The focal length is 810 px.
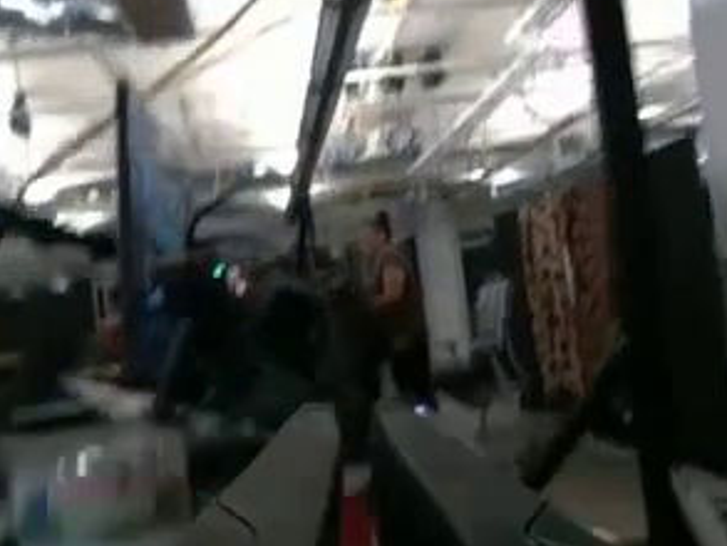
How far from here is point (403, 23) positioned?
4263mm

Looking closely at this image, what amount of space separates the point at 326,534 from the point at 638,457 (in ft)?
2.685

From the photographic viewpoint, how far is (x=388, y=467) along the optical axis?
89mm

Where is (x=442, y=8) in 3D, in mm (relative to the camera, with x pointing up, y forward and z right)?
(1342, 4184, 390)

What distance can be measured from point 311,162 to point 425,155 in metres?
0.753

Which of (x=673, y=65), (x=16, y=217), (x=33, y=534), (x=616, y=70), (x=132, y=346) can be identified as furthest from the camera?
(x=673, y=65)

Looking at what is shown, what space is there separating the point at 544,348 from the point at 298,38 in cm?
242.0

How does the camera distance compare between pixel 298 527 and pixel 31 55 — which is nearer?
pixel 298 527

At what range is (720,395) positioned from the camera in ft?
12.680

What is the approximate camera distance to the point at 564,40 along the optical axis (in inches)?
181.27

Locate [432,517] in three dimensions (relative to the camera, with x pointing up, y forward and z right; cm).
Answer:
(-2.3, 7.5, 0.6)

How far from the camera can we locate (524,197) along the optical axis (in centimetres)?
522.3

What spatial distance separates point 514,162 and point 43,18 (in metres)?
3.001

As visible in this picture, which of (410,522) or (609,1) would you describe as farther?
(609,1)

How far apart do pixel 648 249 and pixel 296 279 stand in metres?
0.365

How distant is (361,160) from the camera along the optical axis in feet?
16.799

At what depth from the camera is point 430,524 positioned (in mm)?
75

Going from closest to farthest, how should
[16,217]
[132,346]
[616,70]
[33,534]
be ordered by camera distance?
[33,534] → [616,70] → [132,346] → [16,217]

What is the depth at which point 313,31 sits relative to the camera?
4146mm

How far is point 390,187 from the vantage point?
5230 millimetres

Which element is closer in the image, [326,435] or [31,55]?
[326,435]

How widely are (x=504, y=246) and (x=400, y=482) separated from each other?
17.368ft

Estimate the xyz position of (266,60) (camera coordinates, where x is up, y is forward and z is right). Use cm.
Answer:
(113.1, 429.3, -52.7)
